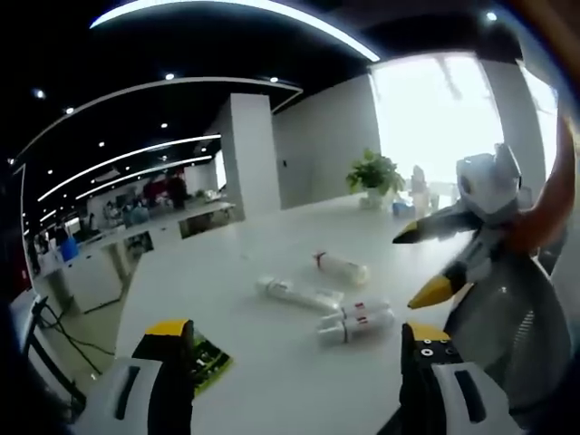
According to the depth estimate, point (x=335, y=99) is 236 cm from the camera.
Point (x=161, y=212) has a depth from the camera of 311 cm.
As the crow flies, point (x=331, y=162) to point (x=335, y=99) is 106 cm.
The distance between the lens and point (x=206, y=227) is 294 cm.
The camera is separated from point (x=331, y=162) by 281 cm.
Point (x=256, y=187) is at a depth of 272 cm.
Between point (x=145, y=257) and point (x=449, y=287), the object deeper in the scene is point (x=145, y=257).
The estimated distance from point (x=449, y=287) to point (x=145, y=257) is 111 cm.
